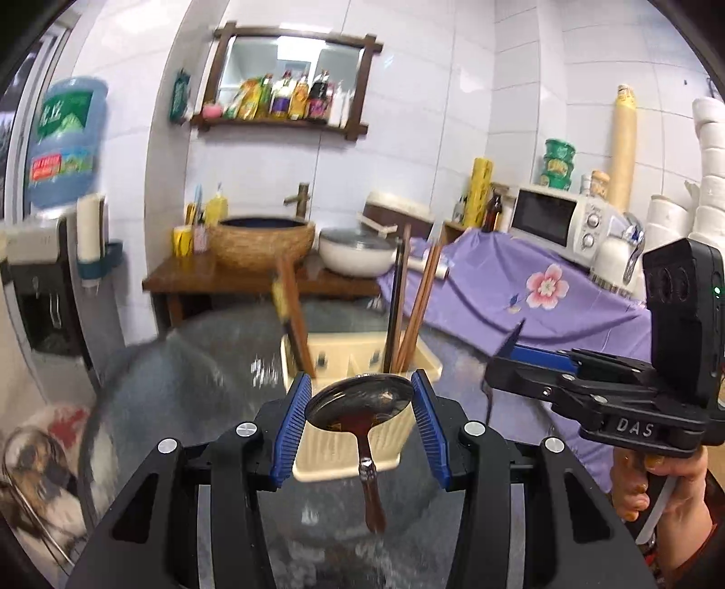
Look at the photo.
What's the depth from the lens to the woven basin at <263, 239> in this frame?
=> 0.778 meters.
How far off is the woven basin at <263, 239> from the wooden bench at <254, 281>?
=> 0.128 meters.
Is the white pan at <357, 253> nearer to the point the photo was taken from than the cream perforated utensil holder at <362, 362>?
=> No.
